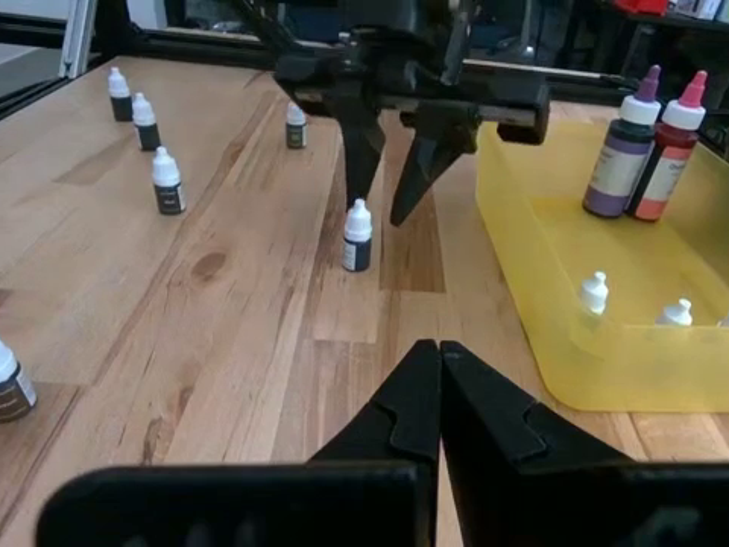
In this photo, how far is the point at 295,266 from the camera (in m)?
0.334

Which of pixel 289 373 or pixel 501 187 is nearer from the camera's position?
pixel 289 373

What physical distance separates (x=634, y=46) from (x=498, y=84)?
3.025 metres

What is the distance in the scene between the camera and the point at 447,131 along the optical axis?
30.8 centimetres

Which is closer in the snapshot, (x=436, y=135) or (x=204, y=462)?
(x=204, y=462)

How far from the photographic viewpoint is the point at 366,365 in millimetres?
267

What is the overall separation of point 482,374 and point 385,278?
0.246 meters

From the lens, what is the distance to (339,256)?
1.139ft

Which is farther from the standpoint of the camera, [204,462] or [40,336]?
[40,336]

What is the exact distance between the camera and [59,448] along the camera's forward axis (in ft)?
0.713

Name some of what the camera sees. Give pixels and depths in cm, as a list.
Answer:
- purple bottle [628, 140]: 38.1 cm
- tray [615, 328]: 21.3 cm

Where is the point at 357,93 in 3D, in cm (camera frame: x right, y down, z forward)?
(-0.4, -11.4, 31.1)

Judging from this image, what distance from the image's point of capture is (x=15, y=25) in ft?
2.216

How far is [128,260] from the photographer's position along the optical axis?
0.328m

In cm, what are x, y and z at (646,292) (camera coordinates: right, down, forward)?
(19.9, 1.3, 33.6)

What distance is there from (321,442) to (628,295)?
23.9 cm

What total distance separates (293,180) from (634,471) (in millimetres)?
422

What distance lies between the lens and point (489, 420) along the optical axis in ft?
0.219
